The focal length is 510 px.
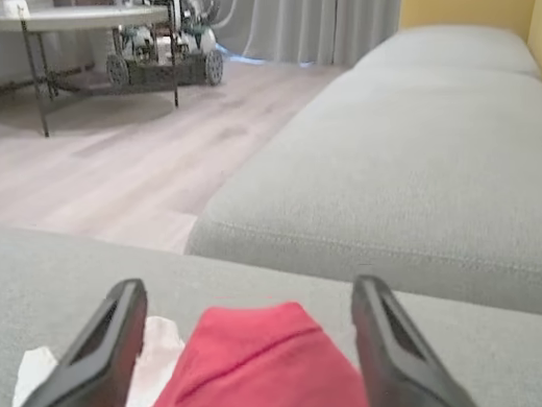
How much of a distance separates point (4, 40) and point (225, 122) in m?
1.07

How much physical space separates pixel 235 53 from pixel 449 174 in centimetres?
307.4

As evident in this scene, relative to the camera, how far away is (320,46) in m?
3.31

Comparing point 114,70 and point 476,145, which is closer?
point 476,145

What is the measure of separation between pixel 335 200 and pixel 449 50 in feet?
3.98

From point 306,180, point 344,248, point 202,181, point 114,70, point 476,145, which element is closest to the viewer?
point 344,248

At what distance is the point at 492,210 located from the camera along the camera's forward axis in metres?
0.58

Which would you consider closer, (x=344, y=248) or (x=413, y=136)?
(x=344, y=248)

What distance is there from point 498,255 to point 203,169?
1199 mm

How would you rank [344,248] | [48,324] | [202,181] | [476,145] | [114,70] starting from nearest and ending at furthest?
[48,324] < [344,248] < [476,145] < [202,181] < [114,70]

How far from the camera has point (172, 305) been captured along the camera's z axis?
1.248 feet

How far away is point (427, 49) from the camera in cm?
168.4

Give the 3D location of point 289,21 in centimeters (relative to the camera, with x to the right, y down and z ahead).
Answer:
(12.1, -115.1, 332.5)

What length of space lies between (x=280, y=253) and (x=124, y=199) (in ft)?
3.10

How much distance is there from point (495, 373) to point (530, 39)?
6.592 feet

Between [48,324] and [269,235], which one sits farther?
[269,235]

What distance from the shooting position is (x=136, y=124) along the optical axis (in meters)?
2.11

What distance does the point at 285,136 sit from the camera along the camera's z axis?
0.87 meters

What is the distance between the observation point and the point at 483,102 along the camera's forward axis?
98.6 centimetres

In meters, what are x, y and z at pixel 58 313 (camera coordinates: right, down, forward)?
(-0.155, 0.082, 0.370)

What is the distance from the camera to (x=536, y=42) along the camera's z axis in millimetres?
1822

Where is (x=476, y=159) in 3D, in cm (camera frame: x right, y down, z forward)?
(27.8, -5.7, 71.4)

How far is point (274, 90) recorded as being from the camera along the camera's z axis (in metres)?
2.66
